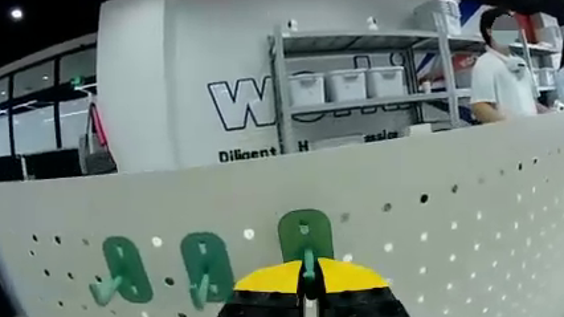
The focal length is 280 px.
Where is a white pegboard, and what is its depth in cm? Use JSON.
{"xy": [456, 230], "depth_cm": 16.2}
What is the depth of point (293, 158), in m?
0.14
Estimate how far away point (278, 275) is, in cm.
9.4
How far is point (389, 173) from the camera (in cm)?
15.1
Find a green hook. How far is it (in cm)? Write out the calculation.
Location: (306, 239)
Opposite edges: (280, 247), (332, 243)
Size in pixels = sqrt((332 - 280)**2 + (247 - 243)**2) = 52 px
True size ~ 2.4 cm
Distance = focal length * true size / size in pixels = 280 * 2.4 / 52 = 12.9 cm
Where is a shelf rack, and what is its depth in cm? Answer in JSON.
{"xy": [371, 102], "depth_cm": 215.3}
